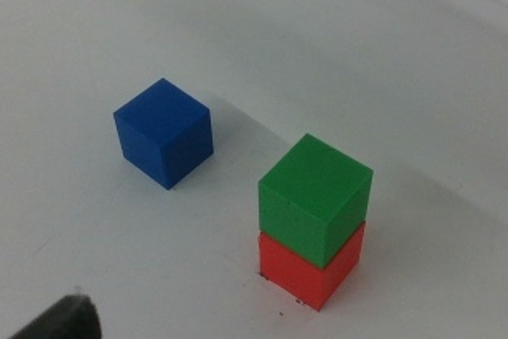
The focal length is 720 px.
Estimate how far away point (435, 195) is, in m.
0.547
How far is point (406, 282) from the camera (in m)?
0.497
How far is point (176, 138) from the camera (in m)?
0.506
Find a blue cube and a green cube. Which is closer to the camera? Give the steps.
Blue cube: pixel (165, 133), depth ≈ 50.4 cm
Green cube: pixel (313, 189), depth ≈ 41.3 cm
Comparison: 41.3 < 50.4
Answer: green cube
